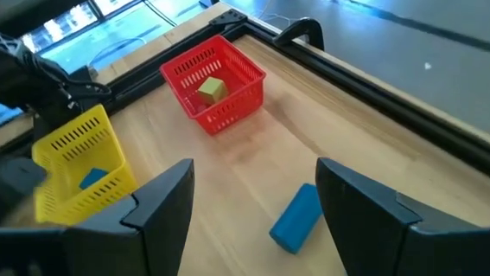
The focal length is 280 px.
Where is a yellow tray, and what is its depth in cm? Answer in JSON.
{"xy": [79, 164], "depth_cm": 43.4}
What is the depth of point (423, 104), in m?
0.320
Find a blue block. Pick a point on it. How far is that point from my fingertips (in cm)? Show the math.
Where the fingertips would meet: at (259, 169), depth ≈ 10.9 cm
Blue block: at (296, 216), depth ≈ 26.1 cm
Ahead = object depth - fingertip depth = 26.1 - 10.9 = 15.2 cm
Right of the fingertips ≈ 5.0 cm
Down from the fingertips ≈ 7.0 cm
Straight-line distance = sqrt(ahead^2 + right^2 + down^2) = sqrt(15.2^2 + 5.0^2 + 7.0^2) = 17.5 cm
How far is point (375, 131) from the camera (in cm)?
32.9
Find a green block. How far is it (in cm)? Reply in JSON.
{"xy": [212, 89], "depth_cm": 41.9}
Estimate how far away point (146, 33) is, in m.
2.707
